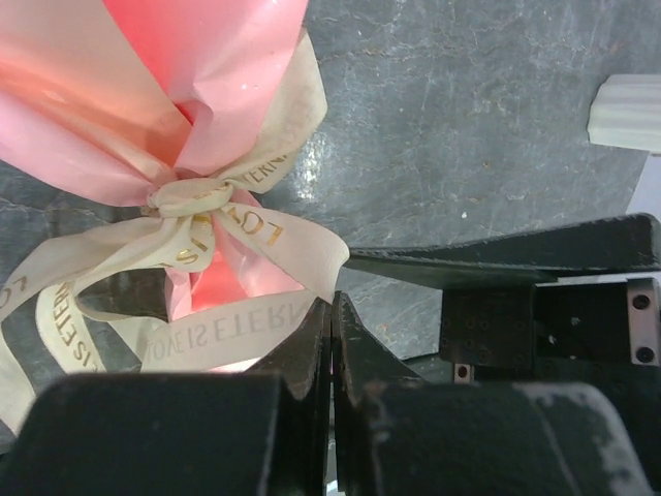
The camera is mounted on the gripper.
Which is nearer to us in this shot, the surface at (270, 137) or the surface at (517, 73)?
Answer: The surface at (270, 137).
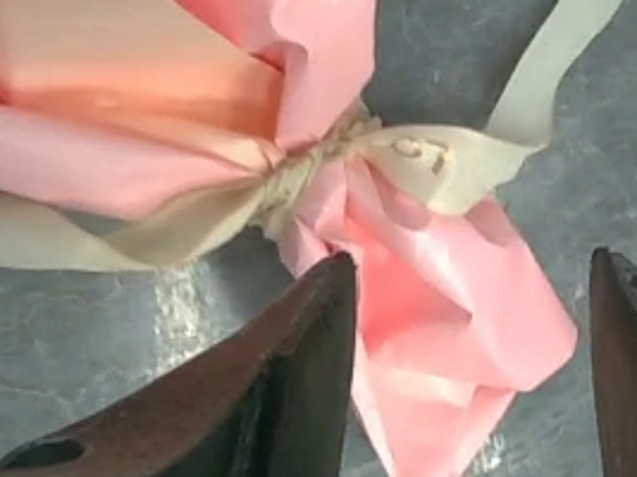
Which is nearer to us in this shot, the surface at (473, 72) or the surface at (158, 58)?
Answer: The surface at (158, 58).
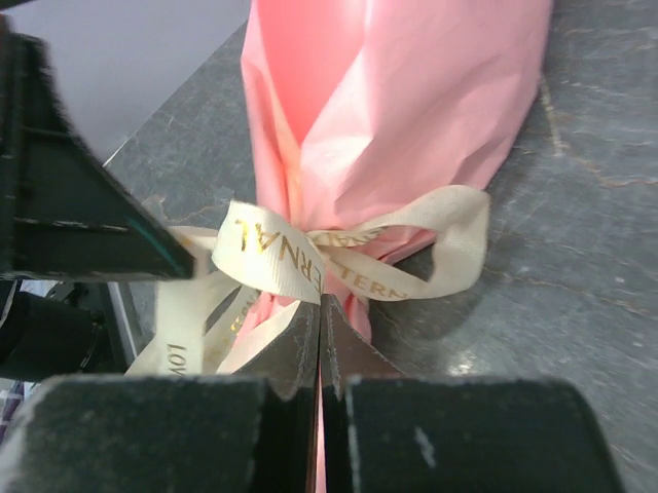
Which is nearer to us in this shot, the surface at (402, 188) or the surface at (43, 311)?
Answer: The surface at (402, 188).
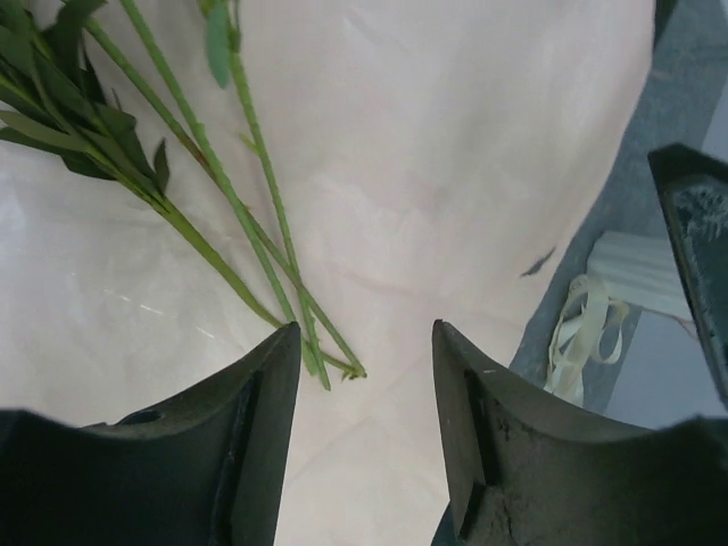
Which is nearer to us in this shot, the surface at (551, 76) or the surface at (491, 495)?
Answer: The surface at (491, 495).
